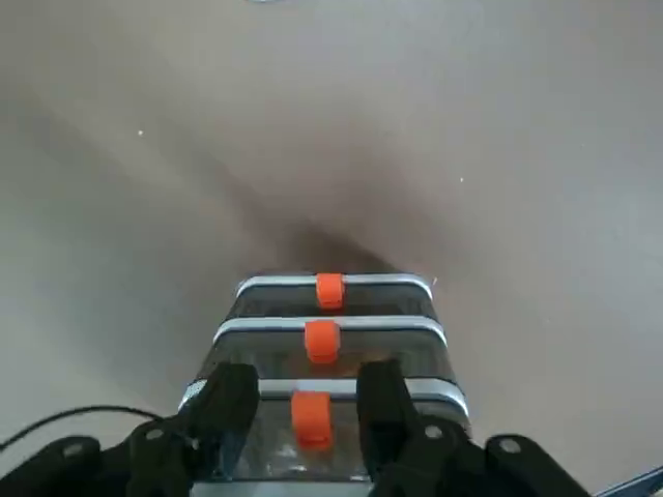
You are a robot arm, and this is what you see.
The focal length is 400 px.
point (76, 361) ↔ the storage box near (332, 352) distance:
23.9 cm
the brown table near (332, 125) distance from viewpoint:
22.7 cm
estimated 3D distance, point (169, 114) to the brown table near (332, 125):
9.4 cm
